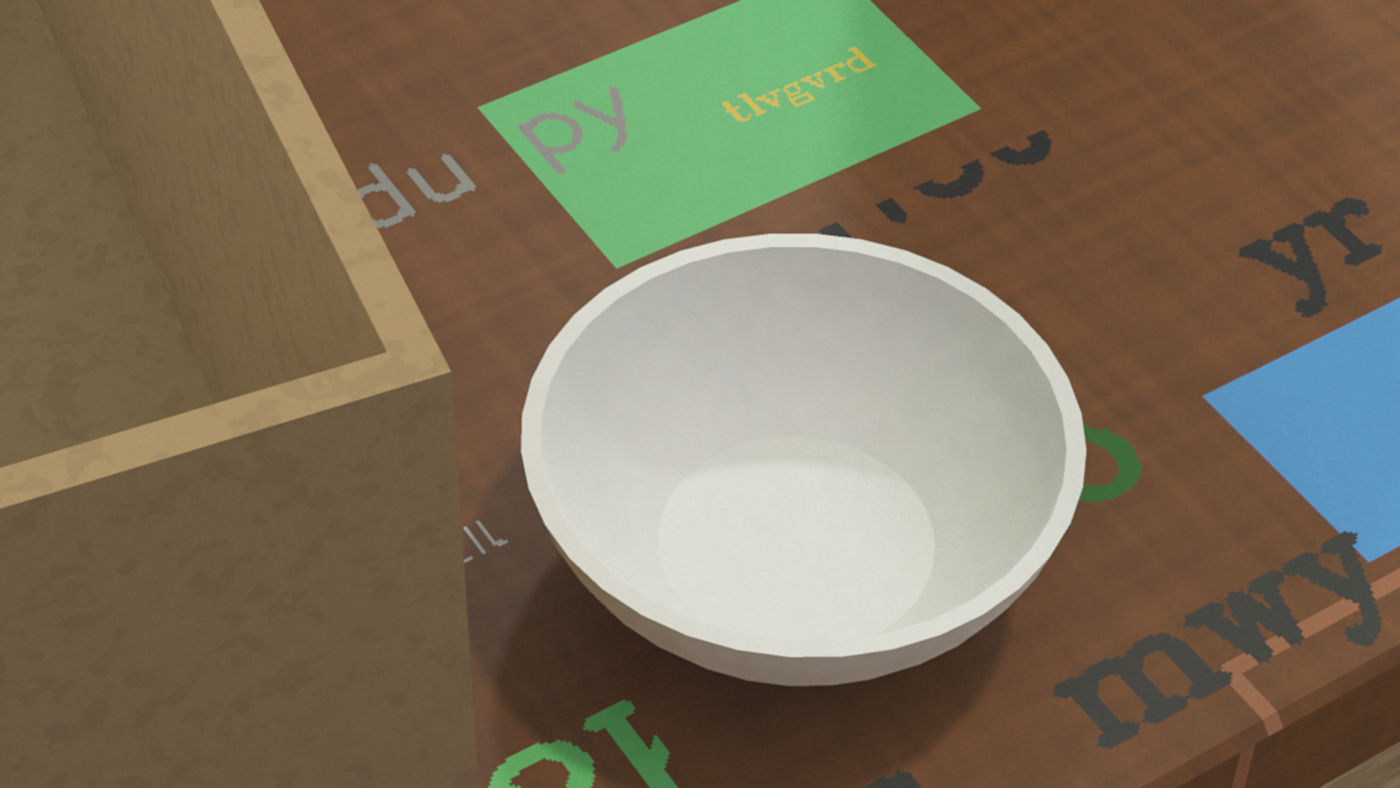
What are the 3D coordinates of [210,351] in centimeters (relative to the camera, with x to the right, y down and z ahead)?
(-8.0, -0.7, 48.9)

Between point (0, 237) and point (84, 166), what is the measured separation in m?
0.02

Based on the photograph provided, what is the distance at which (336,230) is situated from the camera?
0.36 meters

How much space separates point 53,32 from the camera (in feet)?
1.84

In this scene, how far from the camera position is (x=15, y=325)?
0.51m

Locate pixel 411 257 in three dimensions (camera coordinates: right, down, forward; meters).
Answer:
(-0.051, -0.024, 0.530)

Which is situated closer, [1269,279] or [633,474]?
[633,474]

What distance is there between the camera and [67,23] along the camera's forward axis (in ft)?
1.76

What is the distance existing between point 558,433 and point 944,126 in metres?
0.12

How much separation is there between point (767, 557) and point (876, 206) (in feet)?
0.29

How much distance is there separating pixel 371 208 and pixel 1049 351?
133 millimetres

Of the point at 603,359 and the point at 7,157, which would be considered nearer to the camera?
the point at 603,359

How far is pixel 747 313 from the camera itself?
495 millimetres

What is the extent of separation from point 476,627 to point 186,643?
115 mm

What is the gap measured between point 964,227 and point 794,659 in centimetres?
12.7

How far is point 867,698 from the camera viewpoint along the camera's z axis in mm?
466

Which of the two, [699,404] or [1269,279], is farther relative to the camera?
[1269,279]

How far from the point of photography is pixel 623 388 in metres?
0.49

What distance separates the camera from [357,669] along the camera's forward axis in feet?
1.25

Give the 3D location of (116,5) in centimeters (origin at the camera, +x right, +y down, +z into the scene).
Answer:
(-9.2, -6.1, 47.3)

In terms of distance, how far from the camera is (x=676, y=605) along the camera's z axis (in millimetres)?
472
